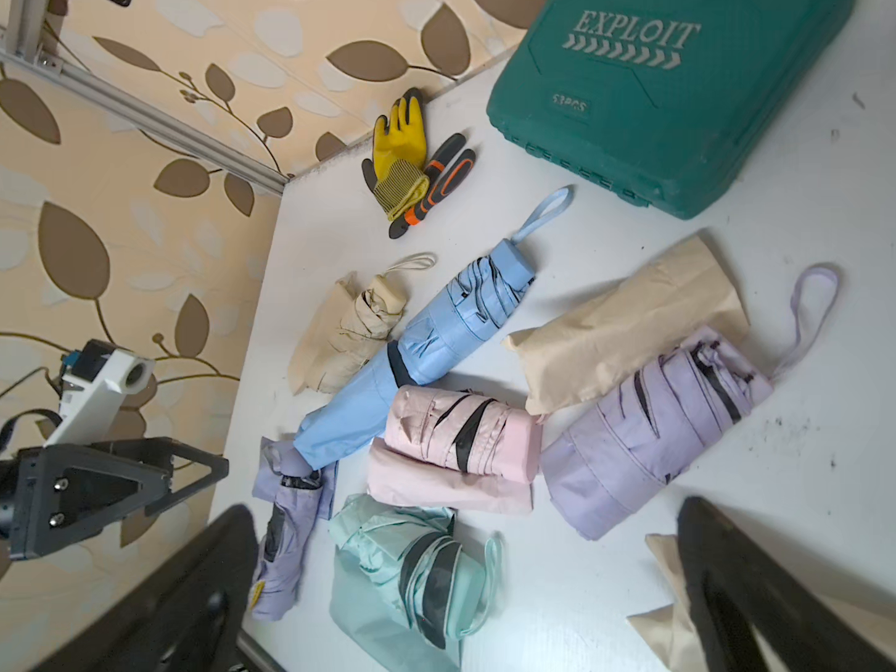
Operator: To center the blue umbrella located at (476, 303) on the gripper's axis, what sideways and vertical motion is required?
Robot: 1.8 centimeters to the right / 9.9 centimeters down
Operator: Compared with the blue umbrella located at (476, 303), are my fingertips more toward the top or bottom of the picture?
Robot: Bottom
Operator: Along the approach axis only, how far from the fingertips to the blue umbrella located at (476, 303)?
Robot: Approximately 29.4 centimeters
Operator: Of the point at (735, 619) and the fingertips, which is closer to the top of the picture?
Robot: The fingertips
